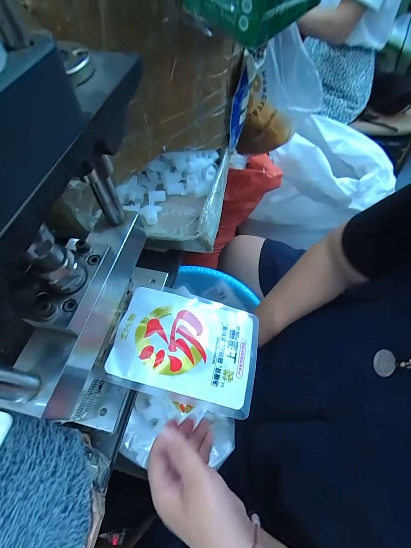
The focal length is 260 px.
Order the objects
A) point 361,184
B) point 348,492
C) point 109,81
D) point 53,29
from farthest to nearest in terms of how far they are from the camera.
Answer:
point 361,184
point 348,492
point 53,29
point 109,81

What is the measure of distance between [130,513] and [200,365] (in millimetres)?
401

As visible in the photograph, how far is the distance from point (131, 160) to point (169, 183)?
9.4cm

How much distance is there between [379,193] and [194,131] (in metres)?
0.737

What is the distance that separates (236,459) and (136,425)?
6.67 inches

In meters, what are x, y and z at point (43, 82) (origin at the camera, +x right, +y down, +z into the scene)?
(-0.073, -0.086, 0.118)

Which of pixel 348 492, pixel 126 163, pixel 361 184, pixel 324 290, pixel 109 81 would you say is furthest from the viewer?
pixel 361 184

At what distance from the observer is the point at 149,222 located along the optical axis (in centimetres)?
43.4

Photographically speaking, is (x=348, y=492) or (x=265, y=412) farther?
(x=265, y=412)

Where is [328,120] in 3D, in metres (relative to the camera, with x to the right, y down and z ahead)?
(0.416, -0.518, 0.886)

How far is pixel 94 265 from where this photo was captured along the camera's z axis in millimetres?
229

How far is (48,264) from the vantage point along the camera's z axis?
0.189 meters

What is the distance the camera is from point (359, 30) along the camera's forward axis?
0.722 m

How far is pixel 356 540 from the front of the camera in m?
0.257

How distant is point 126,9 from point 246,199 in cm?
55.3

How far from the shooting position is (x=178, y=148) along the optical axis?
0.417 metres

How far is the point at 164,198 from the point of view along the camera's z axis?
46.8cm

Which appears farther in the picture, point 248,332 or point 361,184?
point 361,184

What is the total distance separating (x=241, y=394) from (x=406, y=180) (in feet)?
5.907

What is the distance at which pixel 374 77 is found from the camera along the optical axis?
892 millimetres

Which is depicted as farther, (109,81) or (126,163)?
(126,163)

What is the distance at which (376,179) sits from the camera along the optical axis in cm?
84.4

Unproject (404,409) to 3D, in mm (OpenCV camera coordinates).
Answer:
(211, 144, 278)
